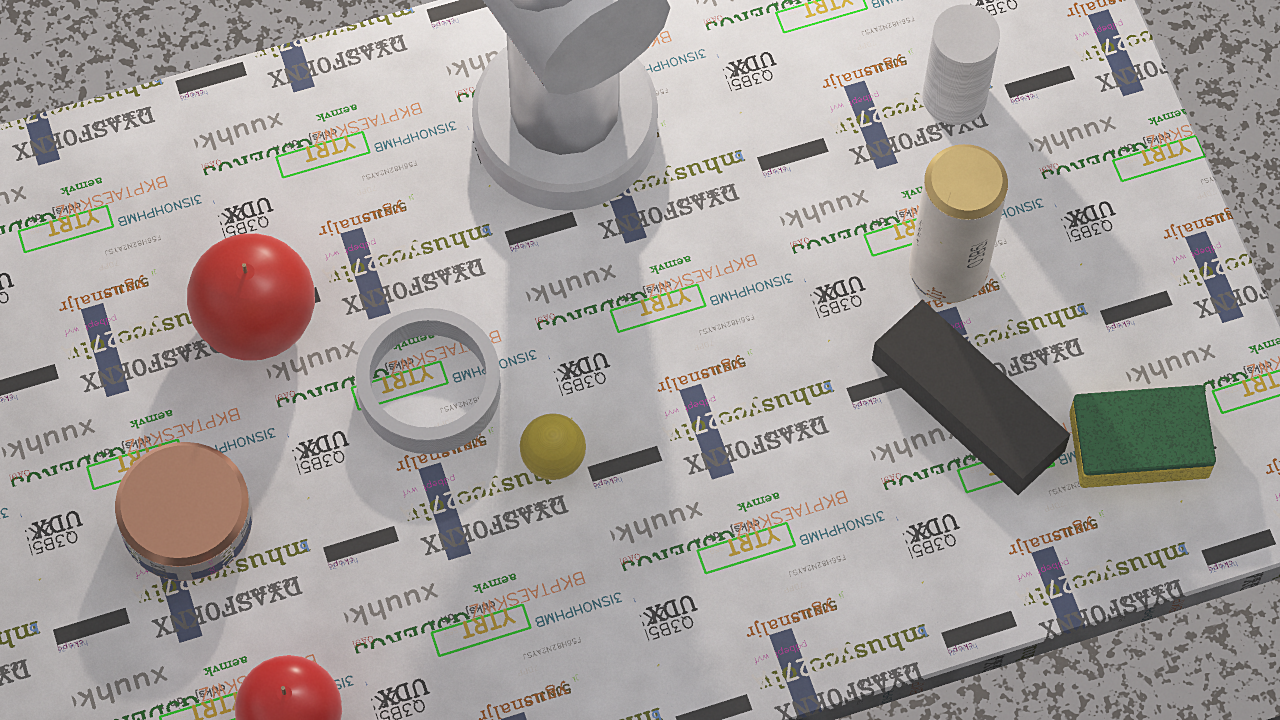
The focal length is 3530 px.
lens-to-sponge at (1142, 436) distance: 228 cm
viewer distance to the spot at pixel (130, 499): 225 cm
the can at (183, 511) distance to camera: 224 cm
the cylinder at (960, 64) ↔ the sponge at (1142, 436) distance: 27 cm
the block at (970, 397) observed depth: 229 cm
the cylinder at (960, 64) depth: 232 cm
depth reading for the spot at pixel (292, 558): 227 cm
